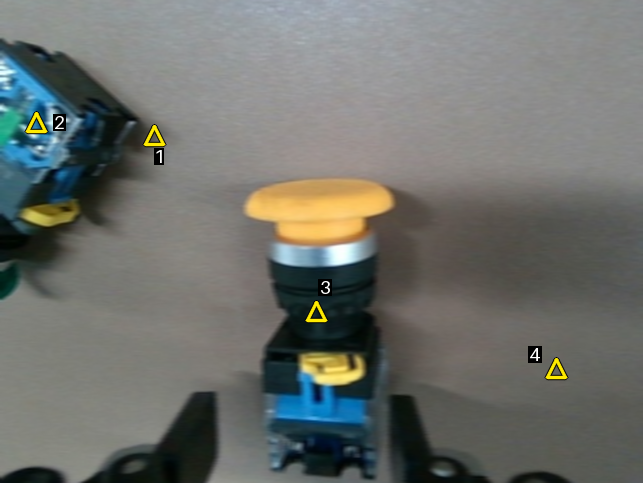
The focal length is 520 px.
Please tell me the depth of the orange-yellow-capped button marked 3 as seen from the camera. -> 0.130 metres.
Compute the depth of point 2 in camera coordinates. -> 0.139 metres.
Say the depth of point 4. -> 0.152 metres.
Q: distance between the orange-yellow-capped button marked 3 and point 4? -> 0.078 metres.
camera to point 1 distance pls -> 0.162 metres.
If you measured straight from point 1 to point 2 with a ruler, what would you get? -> 0.033 metres.
